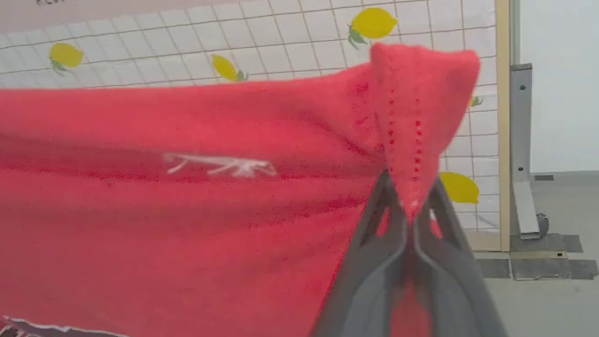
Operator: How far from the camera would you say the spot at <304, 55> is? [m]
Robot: 0.736 metres
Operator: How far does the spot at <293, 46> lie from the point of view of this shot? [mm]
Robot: 733 millimetres
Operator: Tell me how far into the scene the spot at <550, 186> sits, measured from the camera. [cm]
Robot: 96.8 centimetres
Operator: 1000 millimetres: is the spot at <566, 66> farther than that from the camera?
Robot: no
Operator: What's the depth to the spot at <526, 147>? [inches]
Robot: 34.5 inches
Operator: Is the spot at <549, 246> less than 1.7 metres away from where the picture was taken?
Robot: yes
